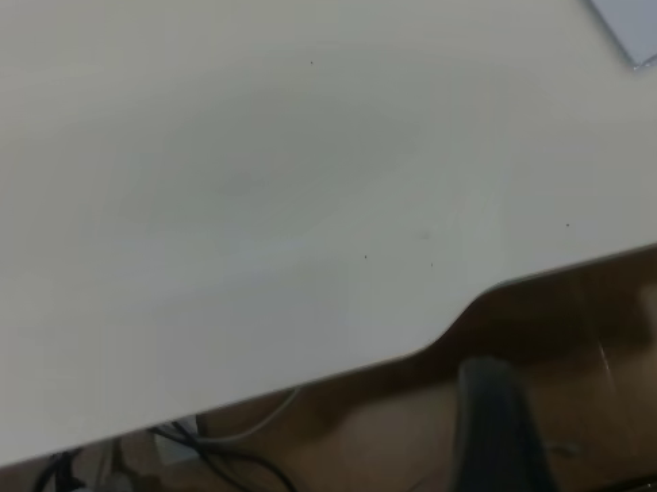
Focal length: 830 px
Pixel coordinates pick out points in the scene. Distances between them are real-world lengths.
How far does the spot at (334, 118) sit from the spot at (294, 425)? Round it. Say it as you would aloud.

Thirty-three inches.

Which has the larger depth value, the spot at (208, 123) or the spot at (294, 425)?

The spot at (294, 425).

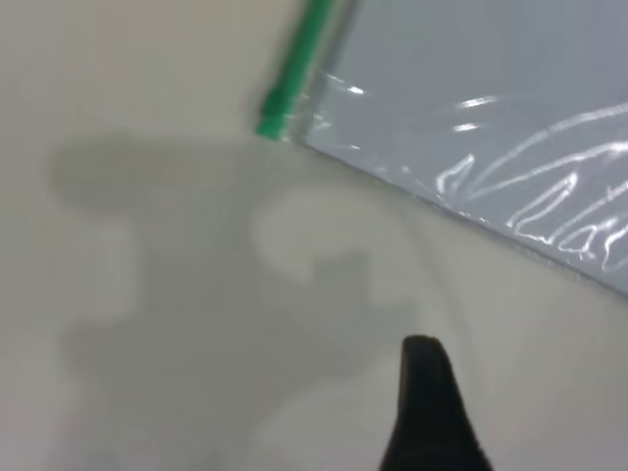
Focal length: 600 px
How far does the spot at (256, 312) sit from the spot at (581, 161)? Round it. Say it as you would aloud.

Seven inches.

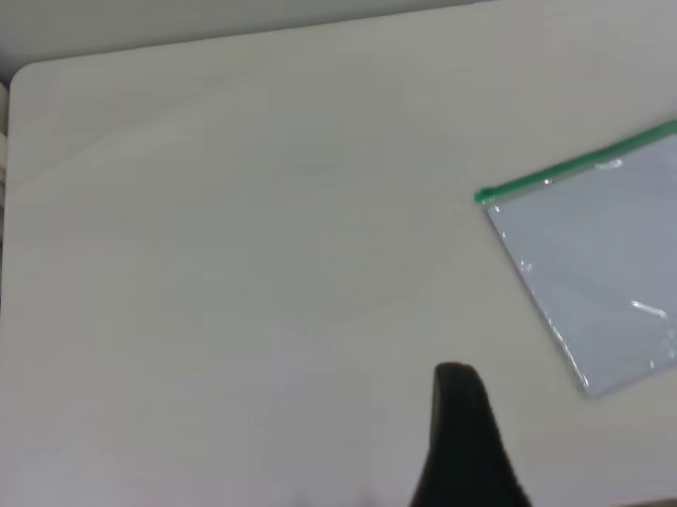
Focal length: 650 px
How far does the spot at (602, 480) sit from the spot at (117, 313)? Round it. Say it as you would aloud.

Nineteen inches.

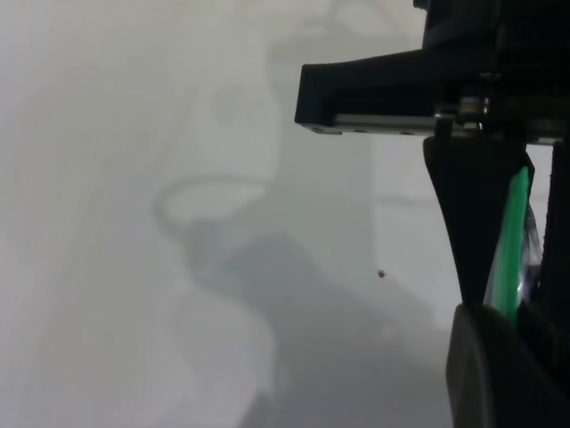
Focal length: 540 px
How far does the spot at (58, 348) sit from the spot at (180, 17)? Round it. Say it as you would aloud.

Nine inches.

